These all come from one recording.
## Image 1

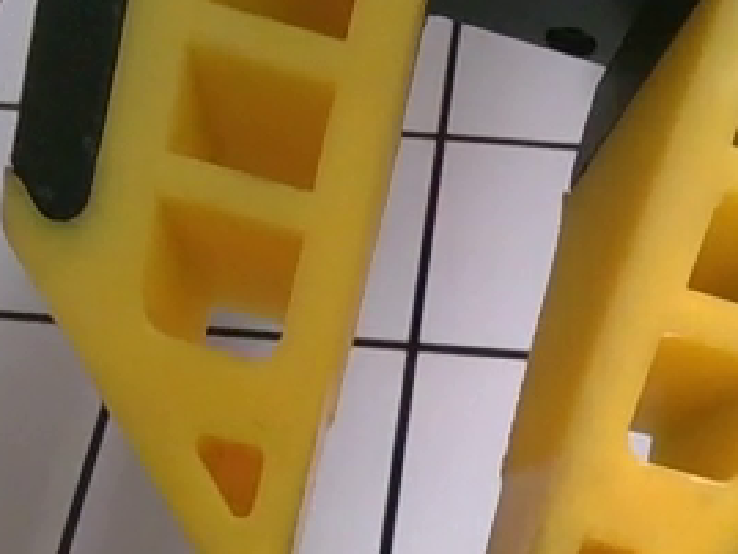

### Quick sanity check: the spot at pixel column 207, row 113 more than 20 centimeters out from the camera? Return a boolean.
False

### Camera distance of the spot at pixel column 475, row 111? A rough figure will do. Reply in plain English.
Approximately 44 centimeters.

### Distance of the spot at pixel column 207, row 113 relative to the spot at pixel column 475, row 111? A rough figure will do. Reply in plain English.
Around 37 centimeters.

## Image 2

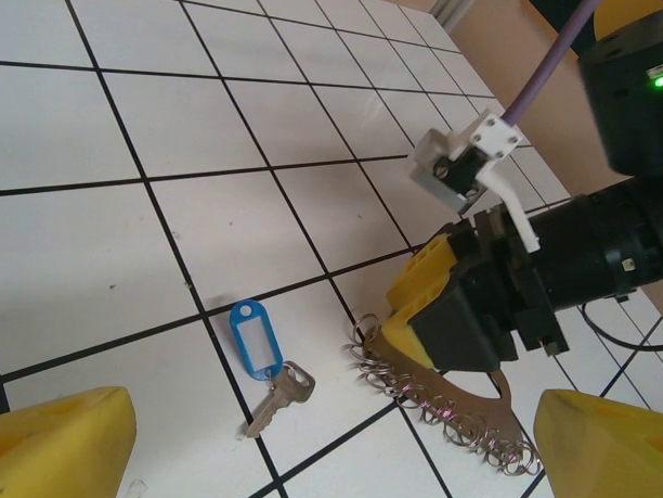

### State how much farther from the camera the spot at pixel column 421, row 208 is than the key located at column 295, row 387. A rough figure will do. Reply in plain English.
The gap is 17 centimeters.

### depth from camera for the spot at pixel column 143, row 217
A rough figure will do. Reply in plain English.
26 centimeters or so.

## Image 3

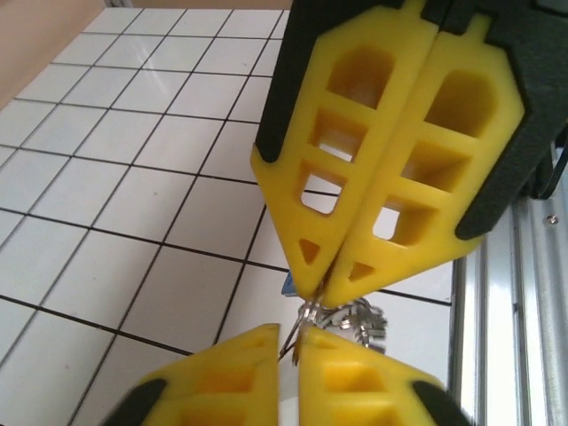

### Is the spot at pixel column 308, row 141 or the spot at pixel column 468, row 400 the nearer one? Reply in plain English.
The spot at pixel column 308, row 141, by the look of it.

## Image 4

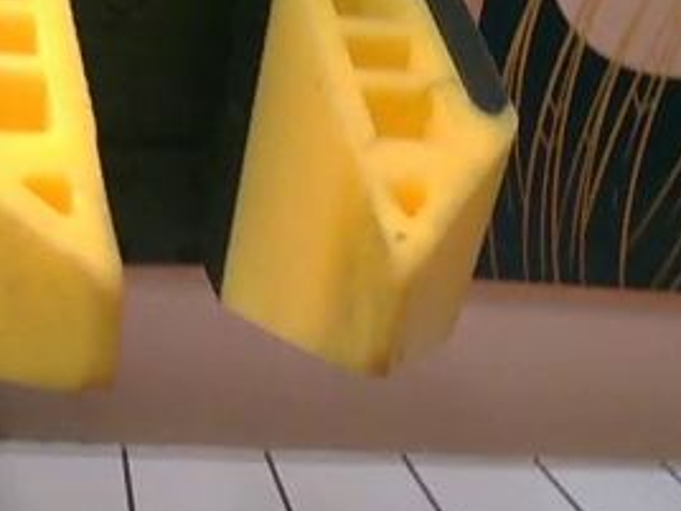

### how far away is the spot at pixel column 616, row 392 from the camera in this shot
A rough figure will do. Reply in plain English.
About 84 centimeters.

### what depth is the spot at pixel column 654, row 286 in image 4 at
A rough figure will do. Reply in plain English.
Somewhere near 83 centimeters.

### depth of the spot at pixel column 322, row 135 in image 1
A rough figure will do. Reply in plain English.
It's about 9 centimeters away.

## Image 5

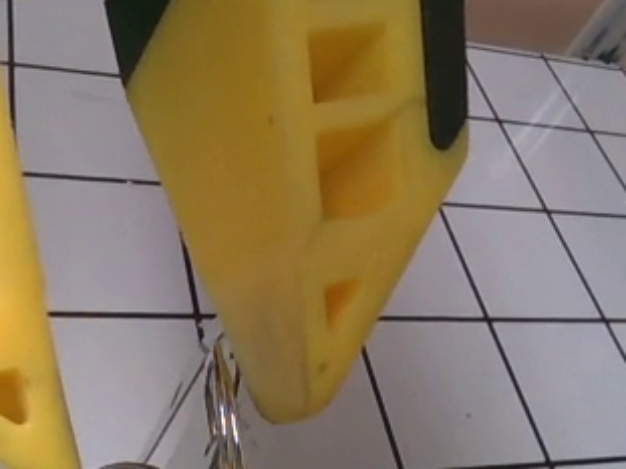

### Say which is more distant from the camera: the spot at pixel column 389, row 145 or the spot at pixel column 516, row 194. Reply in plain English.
That's the spot at pixel column 516, row 194.

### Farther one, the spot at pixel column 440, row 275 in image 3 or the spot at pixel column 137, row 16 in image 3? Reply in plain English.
My answer is the spot at pixel column 137, row 16 in image 3.

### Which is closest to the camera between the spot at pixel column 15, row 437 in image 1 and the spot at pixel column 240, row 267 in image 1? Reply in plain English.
Pretty sure it's the spot at pixel column 240, row 267 in image 1.

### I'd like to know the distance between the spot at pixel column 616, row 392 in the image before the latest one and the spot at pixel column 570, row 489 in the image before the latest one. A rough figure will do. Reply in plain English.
Somewhere around 14 centimeters.

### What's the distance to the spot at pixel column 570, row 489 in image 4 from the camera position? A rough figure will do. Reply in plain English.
Maybe 72 centimeters.

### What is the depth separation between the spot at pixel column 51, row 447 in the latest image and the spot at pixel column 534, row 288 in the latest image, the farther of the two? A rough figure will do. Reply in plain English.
50 centimeters, approximately.

